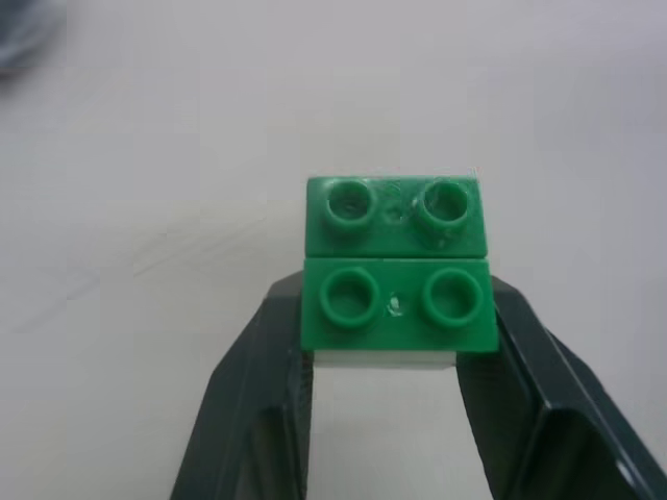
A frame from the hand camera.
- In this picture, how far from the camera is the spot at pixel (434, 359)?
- About 0.078 meters
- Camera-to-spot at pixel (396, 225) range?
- About 0.075 meters
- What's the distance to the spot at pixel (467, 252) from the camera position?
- About 0.073 meters
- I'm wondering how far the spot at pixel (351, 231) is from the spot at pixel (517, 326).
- About 0.033 meters
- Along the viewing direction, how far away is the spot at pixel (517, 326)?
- About 0.072 meters
